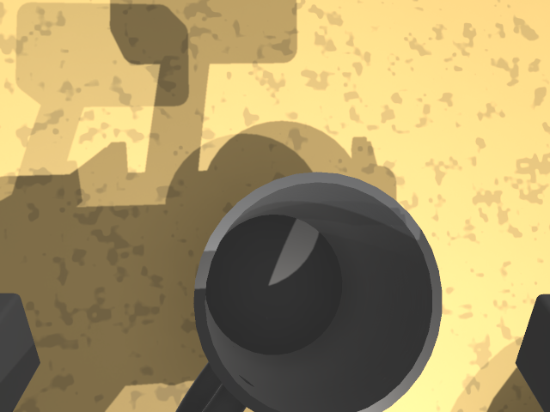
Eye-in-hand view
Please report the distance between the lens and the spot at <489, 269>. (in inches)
9.5
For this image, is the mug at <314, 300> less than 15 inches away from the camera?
Yes
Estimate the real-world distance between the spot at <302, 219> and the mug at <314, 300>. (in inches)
1.5
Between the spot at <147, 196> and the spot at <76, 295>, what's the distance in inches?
2.1
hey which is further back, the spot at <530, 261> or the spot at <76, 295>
spot at <530, 261>
